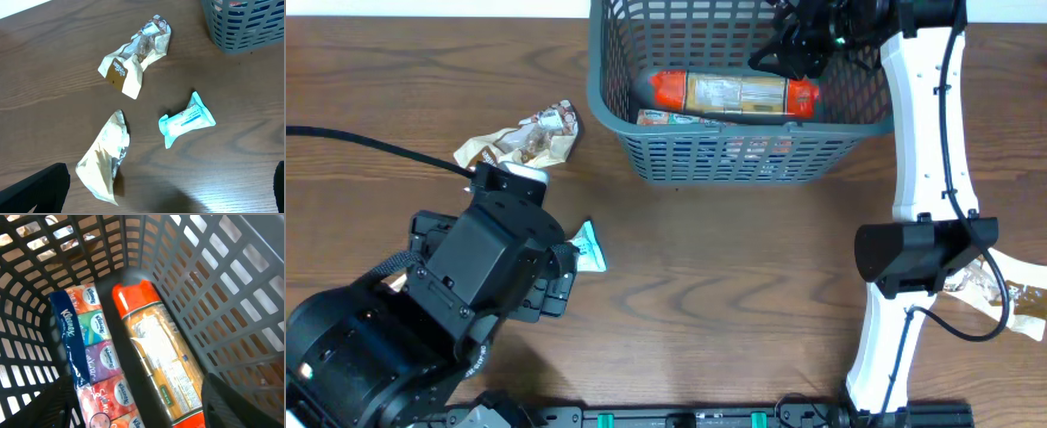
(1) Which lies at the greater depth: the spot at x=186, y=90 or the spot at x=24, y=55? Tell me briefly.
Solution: That would be the spot at x=24, y=55.
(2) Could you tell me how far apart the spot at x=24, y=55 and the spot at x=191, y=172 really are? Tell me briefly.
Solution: Best guess: 0.628 m.
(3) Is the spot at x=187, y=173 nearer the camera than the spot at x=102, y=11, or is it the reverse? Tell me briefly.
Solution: Closer: the spot at x=187, y=173
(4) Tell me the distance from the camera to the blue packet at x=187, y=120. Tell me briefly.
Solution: Roughly 0.407 m from the viewpoint.
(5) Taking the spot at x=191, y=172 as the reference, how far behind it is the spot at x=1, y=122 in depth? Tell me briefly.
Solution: 0.199 m more distance.
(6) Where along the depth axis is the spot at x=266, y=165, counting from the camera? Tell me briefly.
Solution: The camera is 0.381 m from the spot at x=266, y=165.
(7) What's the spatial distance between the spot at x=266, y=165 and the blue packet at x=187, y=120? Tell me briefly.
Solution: 0.192 m
